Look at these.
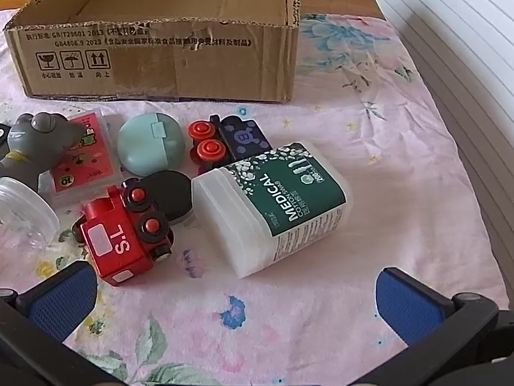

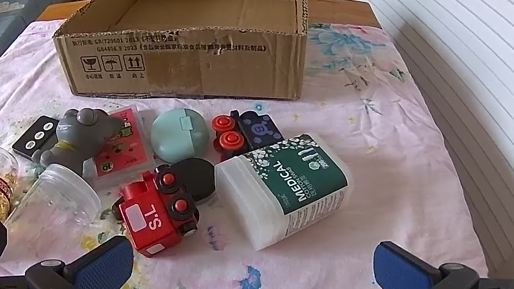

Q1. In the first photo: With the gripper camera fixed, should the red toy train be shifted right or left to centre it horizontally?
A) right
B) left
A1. A)

